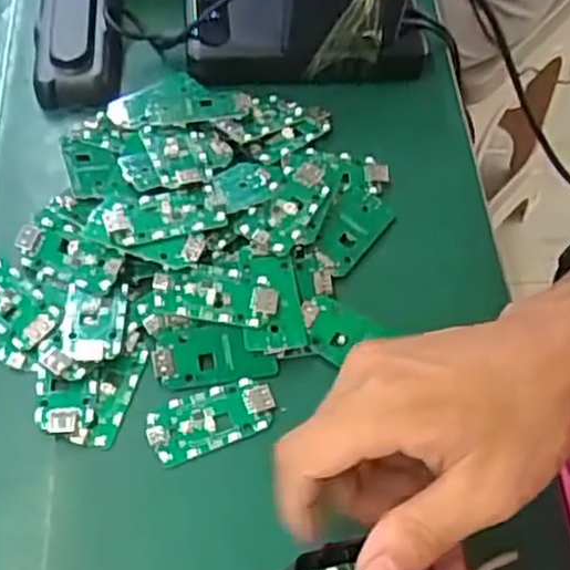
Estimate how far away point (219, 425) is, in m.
0.37
